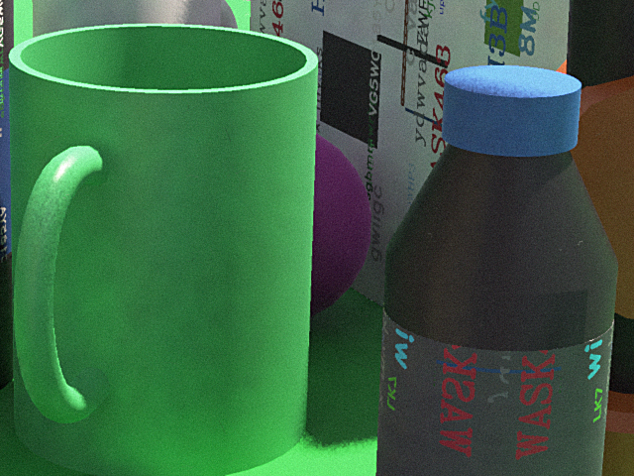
Q1. Which one is closer to the lens, the mug located at <161, 247> or the bottle located at <498, 293>, in this image? Answer in a sentence.
A1. The bottle is nearer the lens.

Q2. How far into the scene is the point at <70, 325>, counting from the camera in cm? Answer in a sentence.
A2. I'd say 54.3 cm.

Q3. Tell me how far into the scene the point at <436, 94> sits, measured from the camera. Report lengths in cm. Tell me briefly.
A3. About 64.1 cm from the camera.

Q4. Which is farther away in this picture, the point at <435, 273> or the point at <216, 404>? Answer in a sentence.
A4. It's the point at <216, 404>.

Q5. Between the point at <573, 420> and the bottle located at <498, 293>, how far is it in cm? Tell me briefly.
A5. 3.7 cm

